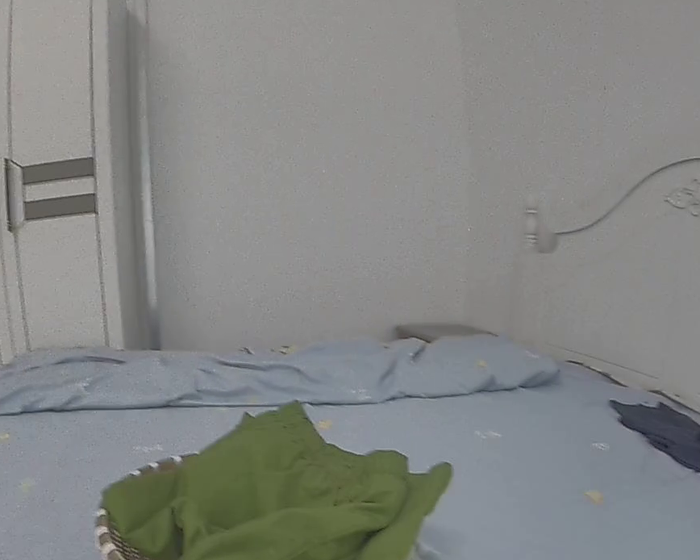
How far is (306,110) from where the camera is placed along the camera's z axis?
195.6cm

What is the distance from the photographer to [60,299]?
114.2 cm

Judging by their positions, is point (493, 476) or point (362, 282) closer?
point (493, 476)

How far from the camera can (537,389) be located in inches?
43.41

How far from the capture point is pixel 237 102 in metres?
1.845

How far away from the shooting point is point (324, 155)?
6.521ft

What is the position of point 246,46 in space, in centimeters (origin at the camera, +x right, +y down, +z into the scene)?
(-40.0, -108.6, 185.5)

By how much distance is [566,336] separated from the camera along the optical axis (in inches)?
59.80

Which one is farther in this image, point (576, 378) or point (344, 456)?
point (576, 378)

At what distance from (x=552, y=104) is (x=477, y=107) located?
54.2 centimetres

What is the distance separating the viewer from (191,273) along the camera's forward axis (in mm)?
1772

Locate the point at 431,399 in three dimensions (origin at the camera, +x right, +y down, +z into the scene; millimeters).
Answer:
(190, 259, 943)

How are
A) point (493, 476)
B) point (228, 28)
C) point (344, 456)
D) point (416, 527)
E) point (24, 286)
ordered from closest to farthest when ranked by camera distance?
point (416, 527)
point (344, 456)
point (493, 476)
point (24, 286)
point (228, 28)

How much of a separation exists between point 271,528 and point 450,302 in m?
2.029

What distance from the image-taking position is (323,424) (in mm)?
742

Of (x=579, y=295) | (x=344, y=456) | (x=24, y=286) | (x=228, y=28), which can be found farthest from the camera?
(x=228, y=28)

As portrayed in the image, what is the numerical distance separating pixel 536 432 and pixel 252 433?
623mm

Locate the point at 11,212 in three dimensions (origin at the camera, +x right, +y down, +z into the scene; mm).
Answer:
(-1036, -289, 1081)

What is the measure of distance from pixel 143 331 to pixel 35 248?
2.125ft

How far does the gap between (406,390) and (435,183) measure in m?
1.458

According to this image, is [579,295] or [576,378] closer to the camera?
[576,378]

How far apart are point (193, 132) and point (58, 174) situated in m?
0.733

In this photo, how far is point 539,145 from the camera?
1.727 metres
